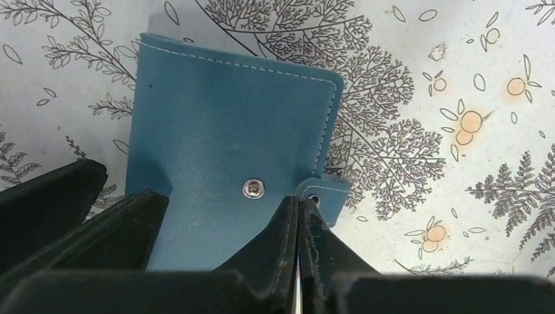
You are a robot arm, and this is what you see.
the spot at pixel x=298, y=116 camera depth: 0.145 meters.
closer one (the spot at pixel x=203, y=113, the spot at pixel x=511, y=154): The spot at pixel x=203, y=113.
camera range to the spot at pixel x=423, y=44: 0.158 meters.
